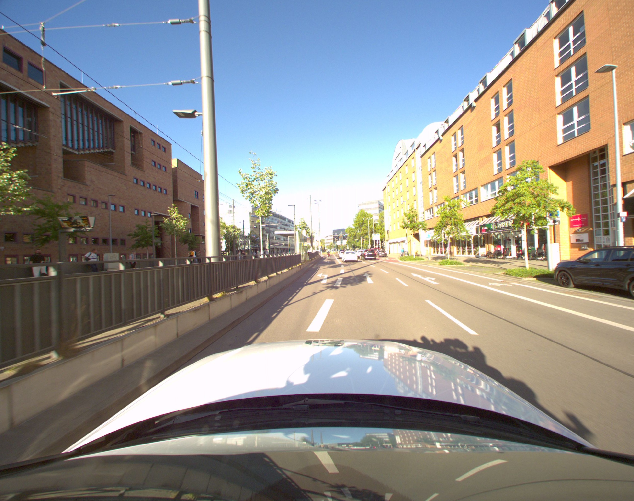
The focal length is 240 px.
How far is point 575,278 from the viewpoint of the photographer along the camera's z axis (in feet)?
28.8

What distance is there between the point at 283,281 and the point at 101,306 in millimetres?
8172

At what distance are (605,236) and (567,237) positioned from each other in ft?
7.61

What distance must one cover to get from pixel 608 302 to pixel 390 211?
60270 mm

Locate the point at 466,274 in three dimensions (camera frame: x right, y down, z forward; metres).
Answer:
(8.89, 1.52, 14.56)

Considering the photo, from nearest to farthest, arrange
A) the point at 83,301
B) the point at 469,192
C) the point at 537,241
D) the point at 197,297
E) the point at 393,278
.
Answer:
the point at 83,301
the point at 197,297
the point at 393,278
the point at 537,241
the point at 469,192

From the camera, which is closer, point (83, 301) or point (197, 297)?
point (83, 301)

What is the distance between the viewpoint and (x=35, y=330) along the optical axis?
2214 millimetres

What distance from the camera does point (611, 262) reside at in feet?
24.7

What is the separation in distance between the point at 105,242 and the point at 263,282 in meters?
32.2

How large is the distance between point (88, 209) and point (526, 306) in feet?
127

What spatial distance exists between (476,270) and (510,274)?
387 centimetres

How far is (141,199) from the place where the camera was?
34993 millimetres

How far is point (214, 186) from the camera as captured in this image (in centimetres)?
604

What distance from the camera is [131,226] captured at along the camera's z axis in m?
33.0

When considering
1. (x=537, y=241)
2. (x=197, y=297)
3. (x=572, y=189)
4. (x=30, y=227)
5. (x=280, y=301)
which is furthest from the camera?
(x=30, y=227)

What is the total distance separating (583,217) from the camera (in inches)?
670

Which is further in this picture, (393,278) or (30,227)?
(30,227)

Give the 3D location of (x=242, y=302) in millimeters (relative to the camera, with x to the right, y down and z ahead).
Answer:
(-2215, 1484, 6652)

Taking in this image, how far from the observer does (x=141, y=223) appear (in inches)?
1368

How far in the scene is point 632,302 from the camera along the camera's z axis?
6746 mm

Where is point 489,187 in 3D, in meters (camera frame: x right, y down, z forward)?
(17.78, -6.39, 25.05)

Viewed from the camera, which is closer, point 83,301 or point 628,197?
point 83,301
